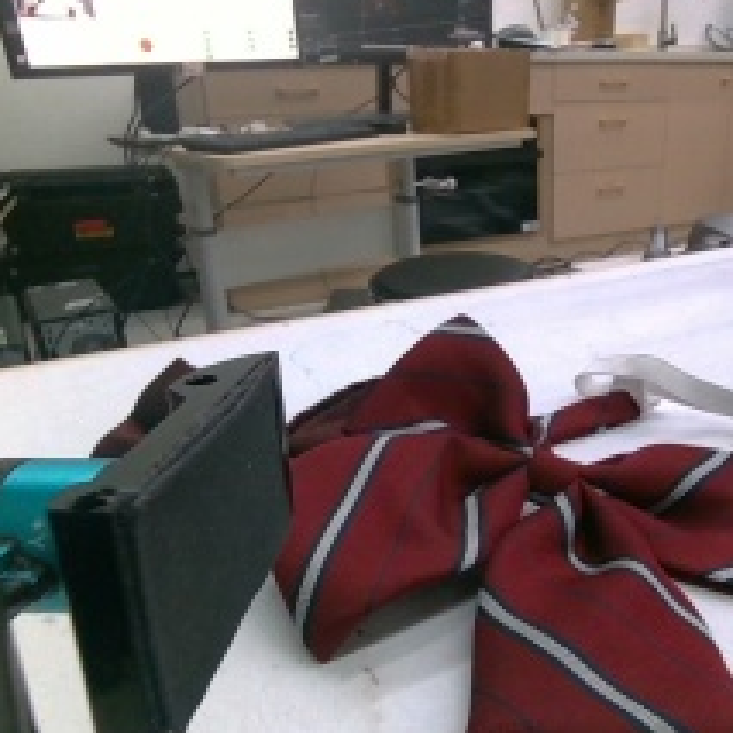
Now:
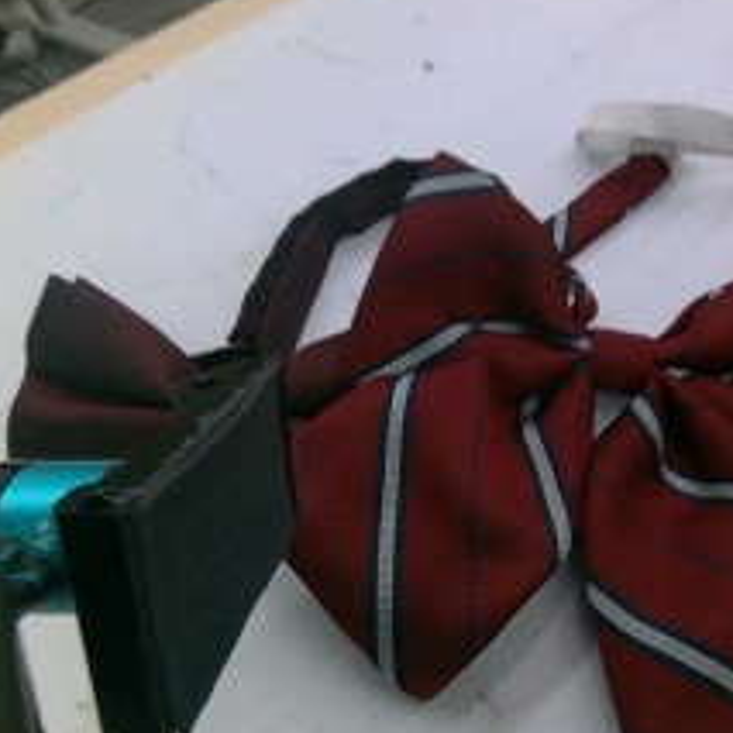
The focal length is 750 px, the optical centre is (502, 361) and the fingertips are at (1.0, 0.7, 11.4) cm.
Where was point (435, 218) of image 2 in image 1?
[444, 347]
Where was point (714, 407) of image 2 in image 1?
[622, 516]
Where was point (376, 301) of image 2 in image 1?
[383, 386]
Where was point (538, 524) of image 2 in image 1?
[454, 541]
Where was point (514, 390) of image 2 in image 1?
[467, 468]
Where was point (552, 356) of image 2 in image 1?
[502, 453]
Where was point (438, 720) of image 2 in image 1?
[324, 677]
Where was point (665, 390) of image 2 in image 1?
[585, 495]
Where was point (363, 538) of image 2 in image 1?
[316, 524]
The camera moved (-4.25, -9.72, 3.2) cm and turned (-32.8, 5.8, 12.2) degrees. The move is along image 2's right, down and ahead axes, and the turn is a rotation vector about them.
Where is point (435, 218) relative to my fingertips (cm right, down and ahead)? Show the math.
Same point in image 1: (444, 347)
Lens distortion: small
With the camera's turn undone = (444, 347) rotated by (32.8, -5.8, -12.2) degrees = (290, -116)
Disparity in y = -116 − 218 = -334 px
Pixels from centre = -116 − 361 = -477 px
Depth = (focal length × move down − pixels from centre × move ahead) ÷ disparity = (750 × (-9.72) − (-477) × 3.2) ÷ (-334) = (-7290 − (-1526.4)) ÷ (-334) = -5763.6 ÷ (-334) = 17.3 cm
Right of the camera = (x − centre x) × depth ÷ focal length = (435 − 502) × 17.3 ÷ 750 = -1.5 cm
Down from the camera = (y − centre y) × depth ÷ focal length = (218 − 361) × 17.3 ÷ 750 = -3.3 cm
Offset = (right, down, depth) − fingertips = (-1.5, -3.3, 17.3) − (1.0, 0.7, 11.4) = (-2.5, -4.0, 5.9) cm
Between the fingers? no
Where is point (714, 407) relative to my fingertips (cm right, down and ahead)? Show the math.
Same point in image 1: (622, 516)
Lens distortion: small
With the camera's turn undone = (622, 516) rotated by (32.8, -5.8, -12.2) degrees = (531, 52)
Disparity in y = 52 − 407 = -355 px
Pixels from centre = 52 − 361 = -309 px
Depth = (focal length × move down − pixels from centre × move ahead) ÷ disparity = (750 × (-9.72) − (-309) × 3.2) ÷ (-355) = (-7290 − (-988.8)) ÷ (-355) = -6301.2 ÷ (-355) = 17.7 cm
Right of the camera = (x − centre x) × depth ÷ focal length = (714 − 502) × 17.7 ÷ 750 = 5.0 cm
Down from the camera = (y − centre y) × depth ÷ focal length = (407 − 361) × 17.7 ÷ 750 = 1.1 cm
Offset = (right, down, depth) − fingertips = (5.0, 1.1, 17.7) − (1.0, 0.7, 11.4) = (4.0, 0.4, 6.3) cm
Between the fingers? no
